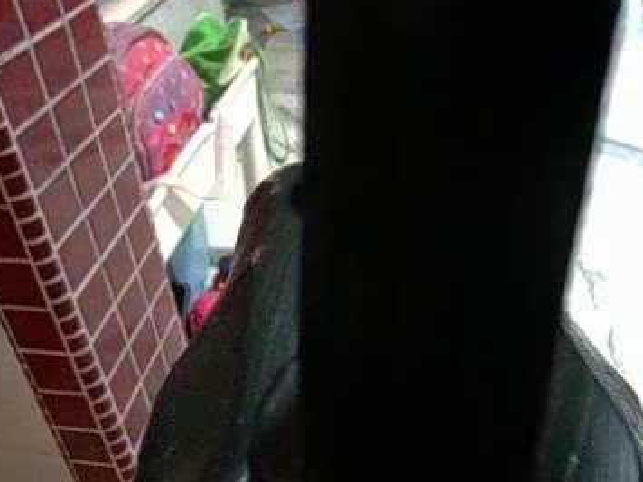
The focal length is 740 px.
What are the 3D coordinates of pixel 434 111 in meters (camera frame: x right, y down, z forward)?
(0.008, -0.009, 0.052)

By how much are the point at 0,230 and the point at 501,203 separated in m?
0.566

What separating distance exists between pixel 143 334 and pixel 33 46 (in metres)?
0.309

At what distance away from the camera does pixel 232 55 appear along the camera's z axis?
104.3 cm

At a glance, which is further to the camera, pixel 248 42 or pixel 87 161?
pixel 248 42

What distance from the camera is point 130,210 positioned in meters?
0.696

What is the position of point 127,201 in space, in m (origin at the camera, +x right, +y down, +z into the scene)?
(-0.183, -0.038, 0.687)

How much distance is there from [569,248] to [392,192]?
15 mm

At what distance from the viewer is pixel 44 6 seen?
21.56 inches

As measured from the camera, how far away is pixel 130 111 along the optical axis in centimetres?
85.3

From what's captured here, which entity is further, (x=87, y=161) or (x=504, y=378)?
(x=87, y=161)

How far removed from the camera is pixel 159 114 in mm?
879

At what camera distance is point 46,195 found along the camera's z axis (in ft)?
1.848

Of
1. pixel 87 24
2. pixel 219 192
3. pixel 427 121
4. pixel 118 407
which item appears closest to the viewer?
pixel 427 121

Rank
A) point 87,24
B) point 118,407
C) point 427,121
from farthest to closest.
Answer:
point 118,407 > point 87,24 > point 427,121

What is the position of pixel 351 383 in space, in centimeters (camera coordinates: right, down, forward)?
(0.2, 1.2, 6.2)

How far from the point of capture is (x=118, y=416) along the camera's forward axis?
0.690 meters

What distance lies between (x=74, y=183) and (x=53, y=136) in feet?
0.159

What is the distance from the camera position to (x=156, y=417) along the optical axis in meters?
0.079

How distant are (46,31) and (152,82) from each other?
323mm

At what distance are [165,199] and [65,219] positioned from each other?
0.905 ft

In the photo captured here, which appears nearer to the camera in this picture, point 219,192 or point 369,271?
point 369,271

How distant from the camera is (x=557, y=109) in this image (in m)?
0.052
